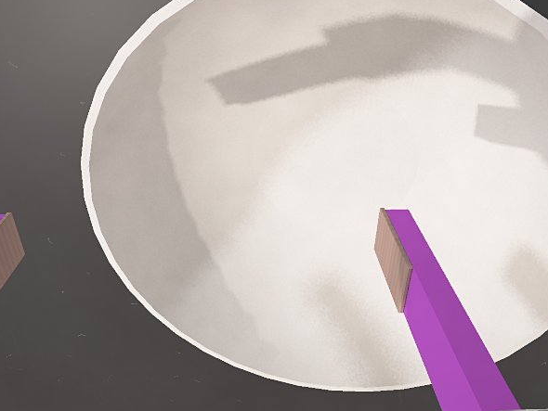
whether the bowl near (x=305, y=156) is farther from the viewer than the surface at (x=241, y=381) No
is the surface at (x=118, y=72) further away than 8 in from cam No
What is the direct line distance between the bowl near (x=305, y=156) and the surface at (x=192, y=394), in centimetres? ~22.0 cm
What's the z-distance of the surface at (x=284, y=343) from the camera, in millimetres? ~228 mm
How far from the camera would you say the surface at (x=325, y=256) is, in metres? ~0.236 m
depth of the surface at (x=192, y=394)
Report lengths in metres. ~0.340 m
